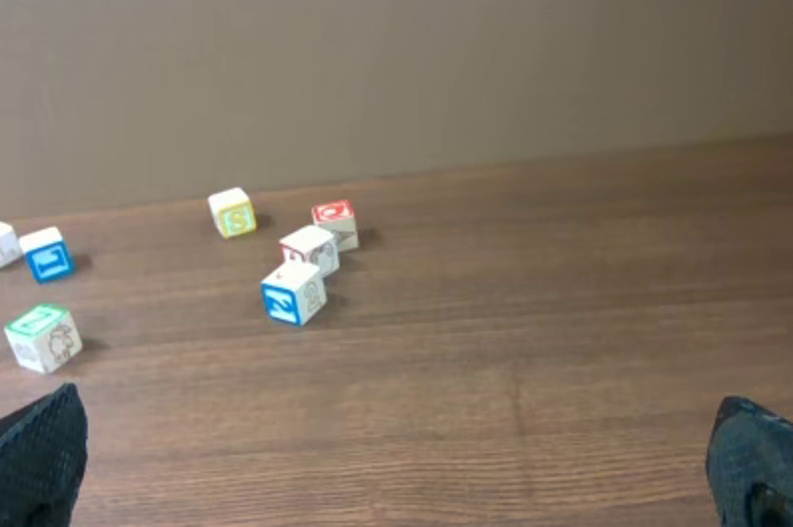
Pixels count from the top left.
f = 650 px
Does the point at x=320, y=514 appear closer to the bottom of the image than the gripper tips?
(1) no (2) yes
2
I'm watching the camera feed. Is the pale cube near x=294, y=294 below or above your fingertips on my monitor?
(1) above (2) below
1
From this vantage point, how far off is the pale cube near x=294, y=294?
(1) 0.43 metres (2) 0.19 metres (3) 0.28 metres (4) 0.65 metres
1
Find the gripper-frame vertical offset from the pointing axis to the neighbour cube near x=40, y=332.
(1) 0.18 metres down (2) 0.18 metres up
1
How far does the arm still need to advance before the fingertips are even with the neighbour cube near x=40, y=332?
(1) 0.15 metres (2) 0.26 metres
2
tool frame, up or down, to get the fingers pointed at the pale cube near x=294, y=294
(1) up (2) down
2
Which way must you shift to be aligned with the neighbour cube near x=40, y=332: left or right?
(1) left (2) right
1
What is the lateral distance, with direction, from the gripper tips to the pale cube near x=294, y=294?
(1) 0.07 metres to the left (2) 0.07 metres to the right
1
